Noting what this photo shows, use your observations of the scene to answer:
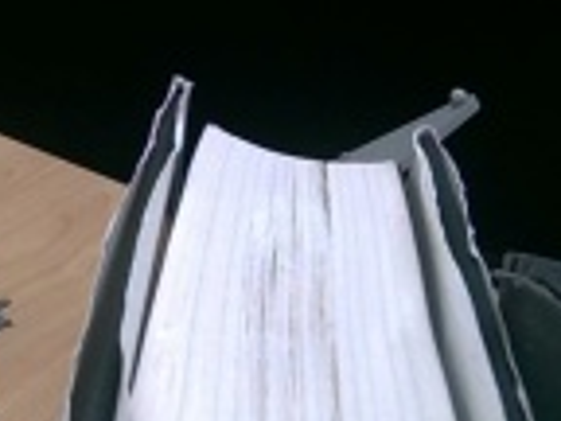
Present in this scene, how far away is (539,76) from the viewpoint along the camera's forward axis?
33.89 inches

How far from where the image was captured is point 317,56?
100.6 centimetres

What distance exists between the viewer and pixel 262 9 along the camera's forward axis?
3.398ft

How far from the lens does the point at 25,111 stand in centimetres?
137.5

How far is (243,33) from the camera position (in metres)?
1.063

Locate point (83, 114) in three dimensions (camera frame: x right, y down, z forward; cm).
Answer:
(-30.5, -14.7, 129.0)

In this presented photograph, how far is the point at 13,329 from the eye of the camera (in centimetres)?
40.6

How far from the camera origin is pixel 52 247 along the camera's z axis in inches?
18.92

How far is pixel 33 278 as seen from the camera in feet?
1.470

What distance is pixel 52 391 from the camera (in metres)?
0.376
